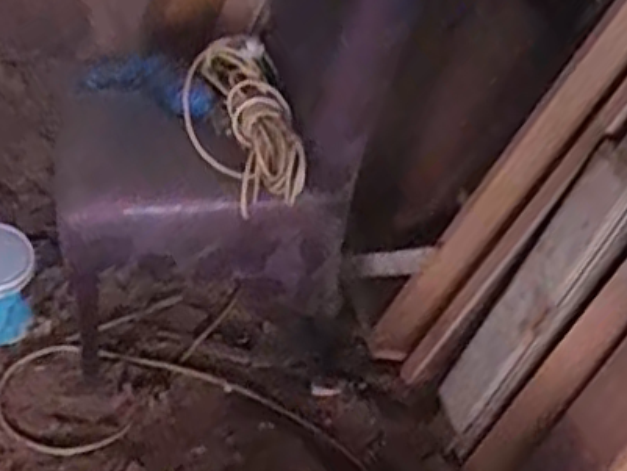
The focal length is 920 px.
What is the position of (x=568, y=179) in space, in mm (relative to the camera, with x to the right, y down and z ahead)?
(449, -99, 1654)

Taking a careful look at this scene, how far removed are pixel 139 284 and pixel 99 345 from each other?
0.157 meters

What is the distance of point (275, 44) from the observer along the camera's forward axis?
176.6 cm

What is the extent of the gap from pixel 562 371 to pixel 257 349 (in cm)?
65.0

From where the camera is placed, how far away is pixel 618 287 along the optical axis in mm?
1559

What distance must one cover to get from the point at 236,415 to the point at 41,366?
0.432 metres

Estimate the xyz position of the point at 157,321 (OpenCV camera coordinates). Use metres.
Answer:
(-0.339, 0.186, 1.974)

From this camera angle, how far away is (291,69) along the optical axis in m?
1.776

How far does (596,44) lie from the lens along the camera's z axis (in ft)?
5.188

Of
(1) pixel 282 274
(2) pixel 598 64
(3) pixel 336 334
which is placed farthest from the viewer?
(3) pixel 336 334

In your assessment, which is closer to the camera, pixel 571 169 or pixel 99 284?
pixel 571 169

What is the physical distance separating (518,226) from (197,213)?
23.76 inches

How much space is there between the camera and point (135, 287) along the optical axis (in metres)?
1.984

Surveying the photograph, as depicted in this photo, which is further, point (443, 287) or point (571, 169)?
point (443, 287)

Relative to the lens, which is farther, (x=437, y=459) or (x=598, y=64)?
(x=437, y=459)

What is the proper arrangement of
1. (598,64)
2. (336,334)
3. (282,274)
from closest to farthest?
1. (598,64)
2. (282,274)
3. (336,334)

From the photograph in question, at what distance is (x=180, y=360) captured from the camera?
1.958 meters

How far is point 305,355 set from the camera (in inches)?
77.04

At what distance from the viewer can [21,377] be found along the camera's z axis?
73.68 inches

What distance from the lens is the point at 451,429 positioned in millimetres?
1847

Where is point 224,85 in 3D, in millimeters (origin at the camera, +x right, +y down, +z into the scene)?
(-171, -288, 1763)

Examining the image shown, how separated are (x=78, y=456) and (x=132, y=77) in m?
0.720

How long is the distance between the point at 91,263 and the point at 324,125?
51.3 cm
